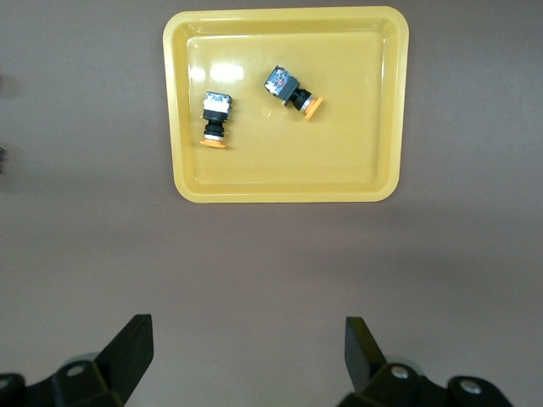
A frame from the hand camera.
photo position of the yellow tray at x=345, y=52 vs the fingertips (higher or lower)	higher
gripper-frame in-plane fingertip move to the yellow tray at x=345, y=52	right: 12 cm; up: 24 cm
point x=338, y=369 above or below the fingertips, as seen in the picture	below
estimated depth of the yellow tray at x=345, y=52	47 cm
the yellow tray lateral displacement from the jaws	right: 12 cm
